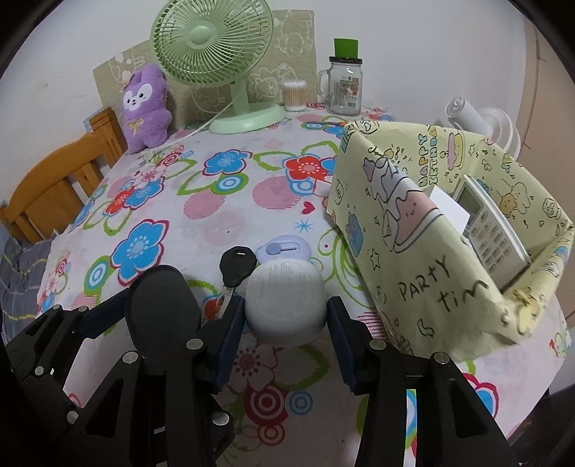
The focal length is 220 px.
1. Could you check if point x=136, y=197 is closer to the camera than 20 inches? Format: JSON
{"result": true}
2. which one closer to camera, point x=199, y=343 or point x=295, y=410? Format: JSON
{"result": "point x=199, y=343"}
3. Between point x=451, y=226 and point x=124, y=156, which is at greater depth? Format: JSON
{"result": "point x=124, y=156"}
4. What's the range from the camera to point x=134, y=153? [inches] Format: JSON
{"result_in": 16.4}
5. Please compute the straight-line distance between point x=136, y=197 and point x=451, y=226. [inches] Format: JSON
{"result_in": 14.4}
